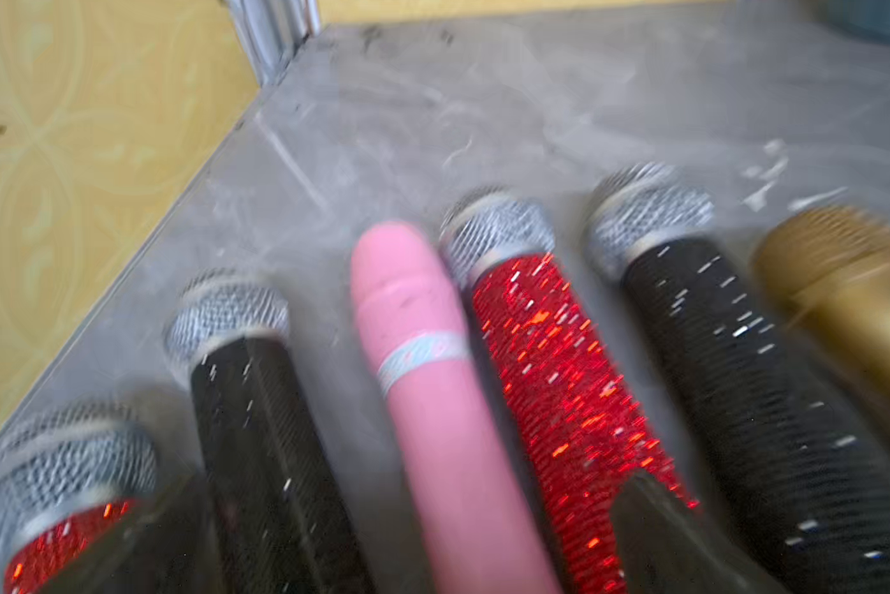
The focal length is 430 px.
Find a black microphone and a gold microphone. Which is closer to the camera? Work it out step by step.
Black microphone: at (835, 531), depth: about 10.5 cm
Gold microphone: at (856, 284), depth: about 14.4 cm
Depths: 10.5 < 14.4
Closer to the camera: black microphone
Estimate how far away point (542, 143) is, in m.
0.287
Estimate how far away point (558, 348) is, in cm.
14.6
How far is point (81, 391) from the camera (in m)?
0.209
